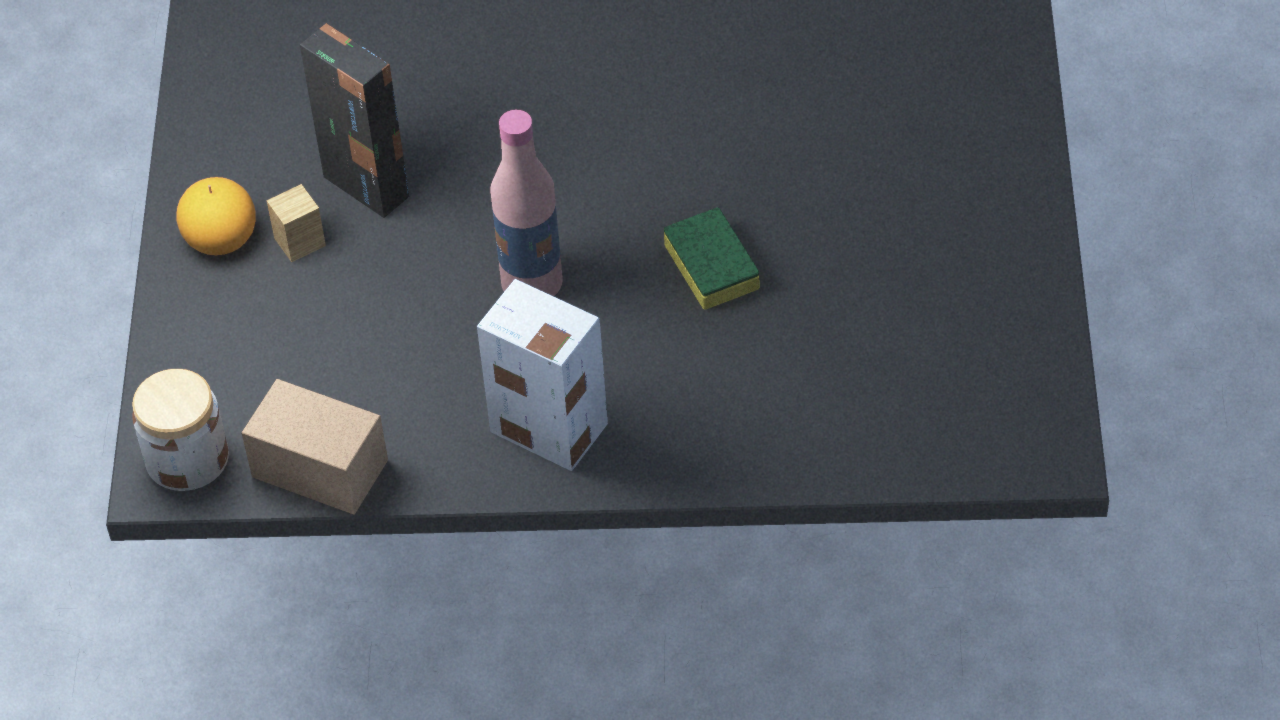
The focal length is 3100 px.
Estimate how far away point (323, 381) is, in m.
2.954
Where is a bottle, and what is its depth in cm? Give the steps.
Location: (525, 210)
Edge pixels: (492, 207), (555, 201)
Size in the image = sqrt((555 - 492)^2 + (207 - 201)^2) = 63 px
Real size: about 6.0 cm
Distance from the camera = focal length * real size / size in the image = 3100 * 6.0 / 63 = 295.2 cm
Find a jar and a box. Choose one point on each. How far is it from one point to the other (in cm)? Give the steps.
Jar: pixel (179, 430), depth: about 280.7 cm
Box: pixel (315, 446), depth: about 281.9 cm
Difference in the image plane: about 12.3 cm
Depth difference = 281.9 - 280.7 = 1.2 cm
Distance = sqrt(difference in the image plane^2 + depth difference^2) = sqrt(12.3^2 + 1.2^2) = 12.4 cm
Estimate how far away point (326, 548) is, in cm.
363.5
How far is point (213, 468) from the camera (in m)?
2.869
